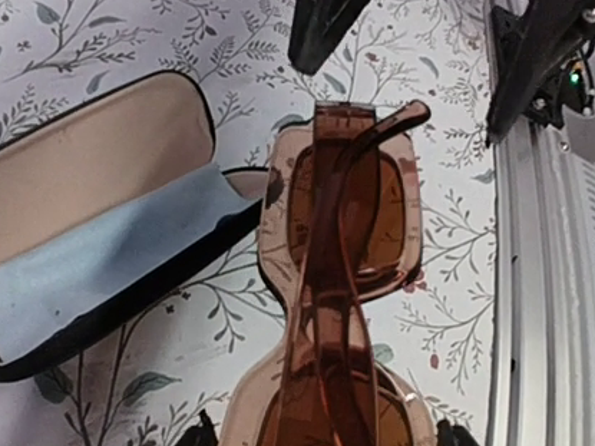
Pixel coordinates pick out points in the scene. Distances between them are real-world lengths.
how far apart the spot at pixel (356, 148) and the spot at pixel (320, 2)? 53 mm
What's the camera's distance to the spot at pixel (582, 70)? 481 mm
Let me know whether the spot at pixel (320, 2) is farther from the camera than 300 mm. nope
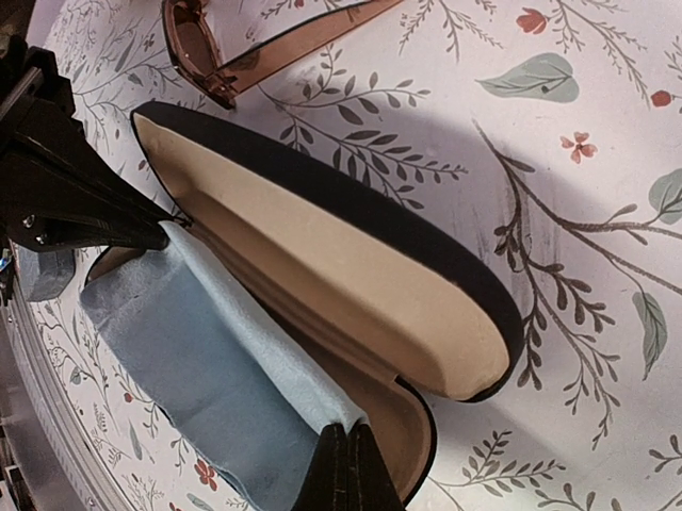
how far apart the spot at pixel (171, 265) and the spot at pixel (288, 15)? 126 mm
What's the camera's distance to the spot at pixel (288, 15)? 145 mm
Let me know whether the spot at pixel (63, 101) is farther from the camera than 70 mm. yep
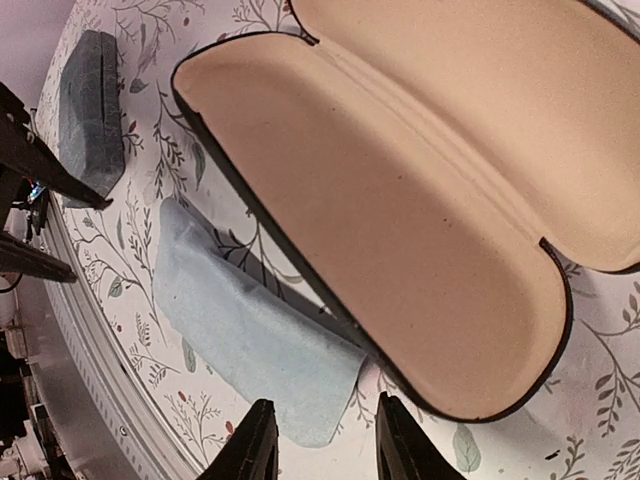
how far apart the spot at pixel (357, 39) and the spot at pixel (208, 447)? 236 mm
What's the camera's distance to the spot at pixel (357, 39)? 116 mm
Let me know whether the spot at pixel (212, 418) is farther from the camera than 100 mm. yep
